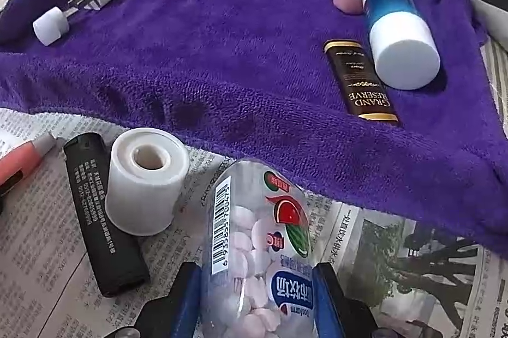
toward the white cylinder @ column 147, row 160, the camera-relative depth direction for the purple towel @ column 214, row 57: closer
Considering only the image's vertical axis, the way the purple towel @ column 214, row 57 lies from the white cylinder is up.
